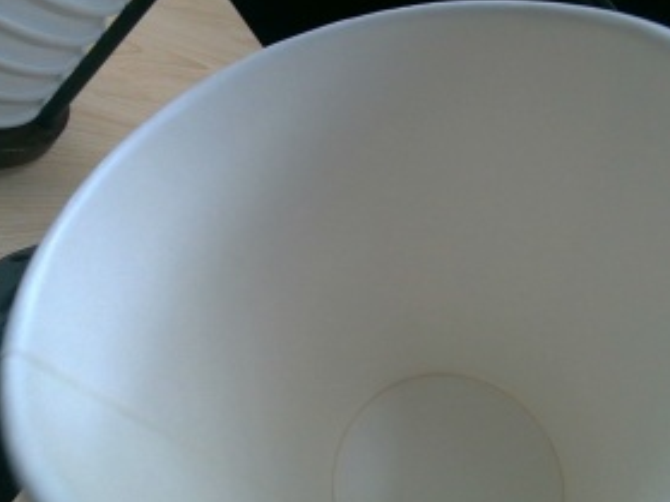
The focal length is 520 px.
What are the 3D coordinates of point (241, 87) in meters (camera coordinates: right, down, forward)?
(-0.018, -0.031, 0.098)

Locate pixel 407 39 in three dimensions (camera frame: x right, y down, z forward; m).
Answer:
(0.014, -0.040, 0.100)

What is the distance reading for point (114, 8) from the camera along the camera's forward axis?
181 millimetres

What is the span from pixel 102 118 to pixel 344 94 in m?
0.205

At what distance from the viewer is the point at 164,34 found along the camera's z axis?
1.248 ft

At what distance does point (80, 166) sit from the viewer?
0.758 ft

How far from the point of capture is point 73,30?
0.573 ft

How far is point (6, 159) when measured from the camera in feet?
0.636

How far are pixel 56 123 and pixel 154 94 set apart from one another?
0.112 meters

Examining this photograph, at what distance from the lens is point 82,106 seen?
0.845 feet

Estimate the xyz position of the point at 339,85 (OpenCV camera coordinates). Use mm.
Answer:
(1, -32, 103)

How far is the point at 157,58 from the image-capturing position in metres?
0.350

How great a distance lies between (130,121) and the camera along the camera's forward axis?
0.283 meters

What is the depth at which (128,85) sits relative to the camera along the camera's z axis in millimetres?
302
